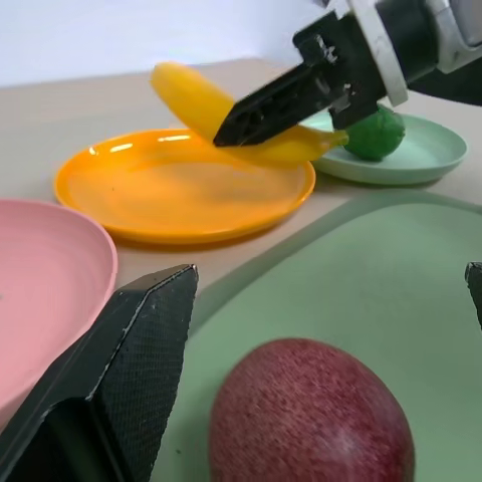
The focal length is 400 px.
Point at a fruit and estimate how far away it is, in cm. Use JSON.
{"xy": [302, 412], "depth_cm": 10.4}
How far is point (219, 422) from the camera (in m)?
0.12
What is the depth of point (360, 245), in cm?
26.9
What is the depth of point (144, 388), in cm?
7.0
